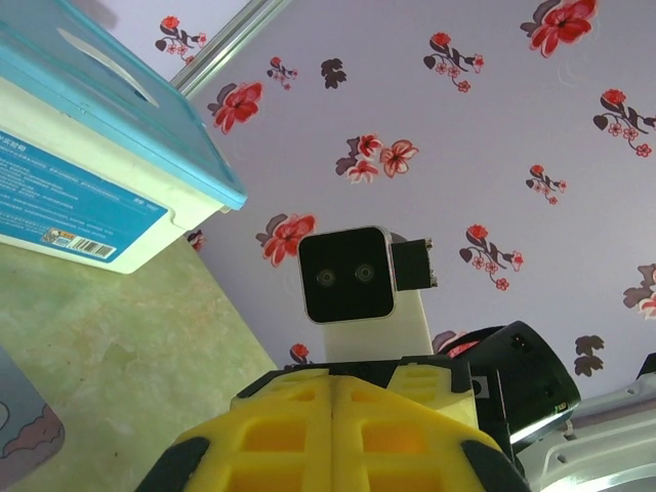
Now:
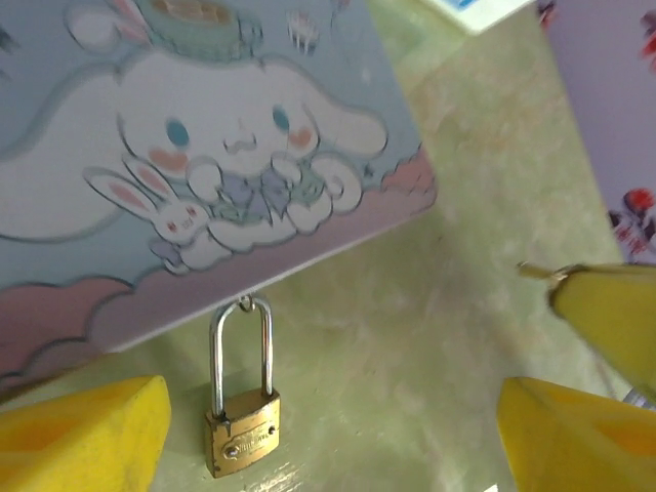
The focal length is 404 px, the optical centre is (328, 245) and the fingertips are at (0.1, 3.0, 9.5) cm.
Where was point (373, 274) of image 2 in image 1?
out of view
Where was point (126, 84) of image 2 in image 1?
out of view
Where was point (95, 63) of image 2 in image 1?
out of view
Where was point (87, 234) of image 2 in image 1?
out of view
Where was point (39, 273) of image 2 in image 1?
out of view
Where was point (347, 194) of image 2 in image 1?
out of view
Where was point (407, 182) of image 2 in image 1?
[32, 440]
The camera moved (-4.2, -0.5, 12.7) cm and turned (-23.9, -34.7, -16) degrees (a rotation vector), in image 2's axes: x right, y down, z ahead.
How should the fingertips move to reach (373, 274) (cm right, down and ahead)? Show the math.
Same point in image 1: out of view, so can't triangulate
Depth by eye ≈ 23.9 cm
Right of the camera = (x − centre x) × depth / focal length = (373 − 328) × 23.9 / 404 = 2.7 cm
Down from the camera = (y − centre y) × depth / focal length = (274 − 245) × 23.9 / 404 = 1.7 cm
From the fingertips = (right, down, depth) − fingertips = (2.7, 1.7, 23.9) − (0.1, 3.0, 9.5) = (2.6, -1.3, 14.4) cm
Between the fingers? no
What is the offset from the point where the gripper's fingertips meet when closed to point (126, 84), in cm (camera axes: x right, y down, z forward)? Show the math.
Same point in image 1: out of view, so can't triangulate
Depth by eye ≈ 10.1 cm
Right of the camera = (x − centre x) × depth / focal length = (126 − 328) × 10.1 / 404 = -5.0 cm
Down from the camera = (y − centre y) × depth / focal length = (84 − 245) × 10.1 / 404 = -4.0 cm
From the fingertips = (right, down, depth) − fingertips = (-5.0, -4.0, 10.1) − (0.1, 3.0, 9.5) = (-5.1, -7.0, 0.6) cm
Between the fingers? no
